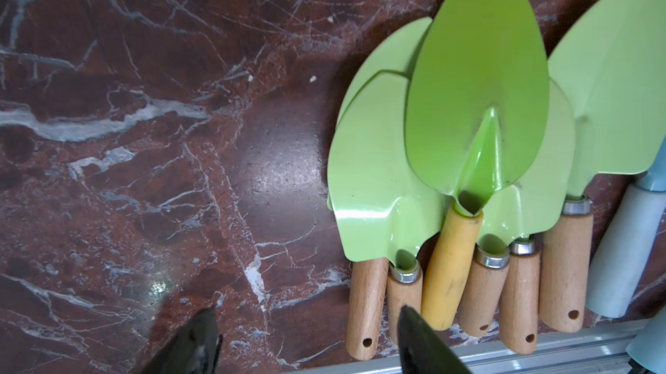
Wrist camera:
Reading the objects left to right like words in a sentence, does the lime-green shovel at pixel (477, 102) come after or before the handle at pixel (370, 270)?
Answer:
after
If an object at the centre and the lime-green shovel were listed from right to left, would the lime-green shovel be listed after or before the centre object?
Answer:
before
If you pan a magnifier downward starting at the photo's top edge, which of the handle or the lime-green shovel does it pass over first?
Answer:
the lime-green shovel
